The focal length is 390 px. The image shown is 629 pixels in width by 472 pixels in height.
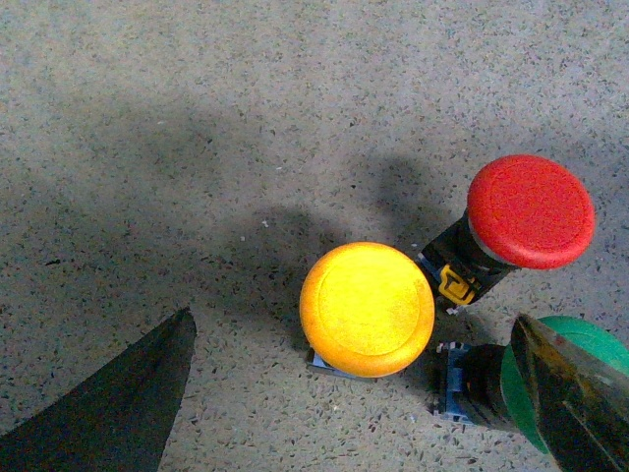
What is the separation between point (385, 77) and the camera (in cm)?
23.0

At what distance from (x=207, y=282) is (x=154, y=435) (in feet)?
0.343

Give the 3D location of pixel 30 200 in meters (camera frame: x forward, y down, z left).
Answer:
(0.197, -0.021, 0.144)

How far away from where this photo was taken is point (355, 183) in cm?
20.1

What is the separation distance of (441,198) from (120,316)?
0.165 metres

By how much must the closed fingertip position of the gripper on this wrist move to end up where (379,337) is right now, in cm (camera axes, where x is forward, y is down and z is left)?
(0.0, 0.4, -0.8)

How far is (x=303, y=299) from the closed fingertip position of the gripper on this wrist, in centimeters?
1.5

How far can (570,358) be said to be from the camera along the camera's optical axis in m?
0.080

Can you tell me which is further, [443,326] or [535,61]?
[535,61]

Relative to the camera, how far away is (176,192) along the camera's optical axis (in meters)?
0.199

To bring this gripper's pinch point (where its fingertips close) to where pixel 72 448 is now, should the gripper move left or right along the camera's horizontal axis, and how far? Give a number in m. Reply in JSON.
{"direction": "left", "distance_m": 0.045}

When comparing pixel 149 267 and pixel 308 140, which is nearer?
pixel 149 267

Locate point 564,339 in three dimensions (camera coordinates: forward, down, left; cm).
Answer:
(8.6, 2.2, -5.5)

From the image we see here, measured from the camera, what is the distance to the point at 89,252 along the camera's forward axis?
188 millimetres

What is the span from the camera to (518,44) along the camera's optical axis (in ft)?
0.795

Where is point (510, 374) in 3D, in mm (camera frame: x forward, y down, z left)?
(102, 35, -51)

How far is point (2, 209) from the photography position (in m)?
0.195

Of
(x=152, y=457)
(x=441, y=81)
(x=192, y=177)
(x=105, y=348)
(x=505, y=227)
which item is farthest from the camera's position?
(x=441, y=81)

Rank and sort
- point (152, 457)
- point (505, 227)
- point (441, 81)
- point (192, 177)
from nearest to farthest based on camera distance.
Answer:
point (152, 457) < point (505, 227) < point (192, 177) < point (441, 81)

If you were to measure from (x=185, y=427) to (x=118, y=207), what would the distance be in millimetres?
110

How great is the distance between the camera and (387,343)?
0.102 meters

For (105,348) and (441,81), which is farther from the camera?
(441,81)

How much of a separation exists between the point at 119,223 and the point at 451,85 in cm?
19.8

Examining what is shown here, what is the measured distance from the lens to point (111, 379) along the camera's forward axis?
7.3 centimetres

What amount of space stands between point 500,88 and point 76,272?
24.9cm

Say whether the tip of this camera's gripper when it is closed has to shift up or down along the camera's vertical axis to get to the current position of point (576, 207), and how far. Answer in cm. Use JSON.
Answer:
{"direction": "up", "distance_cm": 3.1}

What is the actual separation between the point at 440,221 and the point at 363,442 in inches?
4.21
